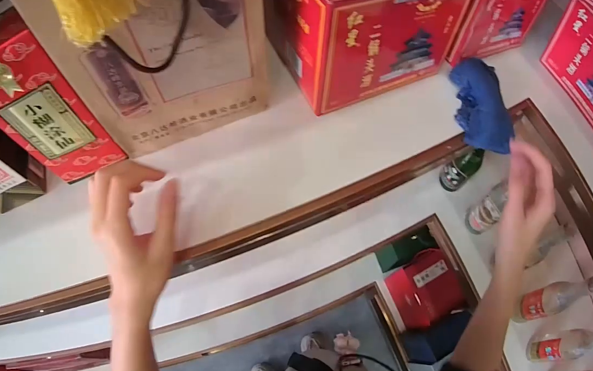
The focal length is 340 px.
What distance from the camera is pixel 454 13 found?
0.288 meters

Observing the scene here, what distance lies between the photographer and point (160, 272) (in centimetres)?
23.1

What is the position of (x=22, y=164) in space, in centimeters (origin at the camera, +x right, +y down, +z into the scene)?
(-28.6, -1.7, 26.5)

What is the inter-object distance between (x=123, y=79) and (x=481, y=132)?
0.357 metres

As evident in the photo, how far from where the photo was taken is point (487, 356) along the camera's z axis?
0.298 meters

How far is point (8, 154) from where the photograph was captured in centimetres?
24.4

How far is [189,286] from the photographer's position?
2.386ft

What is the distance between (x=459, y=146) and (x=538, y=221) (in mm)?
127

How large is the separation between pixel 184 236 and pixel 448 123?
1.014ft

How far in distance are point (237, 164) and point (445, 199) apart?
59.3cm

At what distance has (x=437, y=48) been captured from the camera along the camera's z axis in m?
0.332

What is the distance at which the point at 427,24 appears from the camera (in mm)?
288

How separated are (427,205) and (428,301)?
1.294 ft

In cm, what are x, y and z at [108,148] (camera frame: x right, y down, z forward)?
(-18.5, -3.5, 29.2)

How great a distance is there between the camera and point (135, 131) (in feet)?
0.957

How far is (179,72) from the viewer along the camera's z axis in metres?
0.250

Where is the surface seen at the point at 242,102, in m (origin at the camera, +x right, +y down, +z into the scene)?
(-0.052, -0.081, 0.318)
